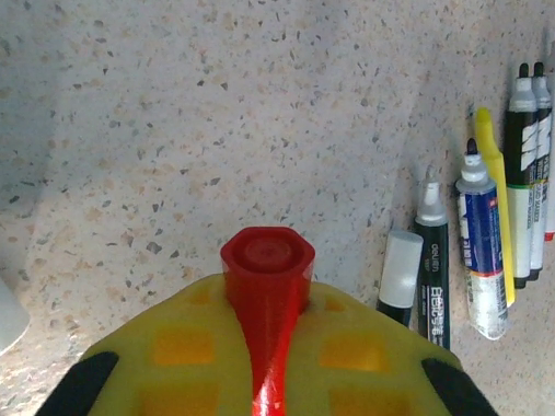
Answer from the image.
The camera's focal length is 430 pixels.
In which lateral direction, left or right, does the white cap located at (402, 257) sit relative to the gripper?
Right
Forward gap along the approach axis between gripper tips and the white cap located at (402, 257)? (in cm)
Roughly 7.9 cm
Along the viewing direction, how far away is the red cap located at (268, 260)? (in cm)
Roughly 7.8 cm
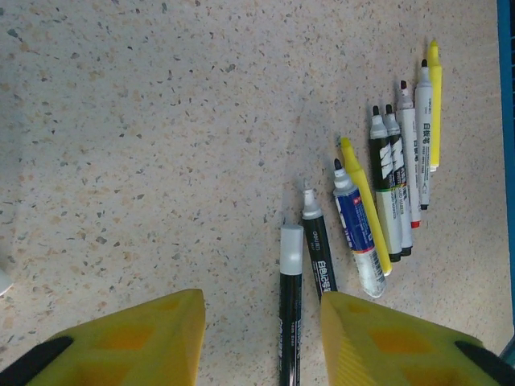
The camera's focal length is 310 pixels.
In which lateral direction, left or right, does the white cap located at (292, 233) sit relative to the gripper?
Right
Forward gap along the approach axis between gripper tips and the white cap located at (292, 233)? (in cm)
Roughly 10.2 cm
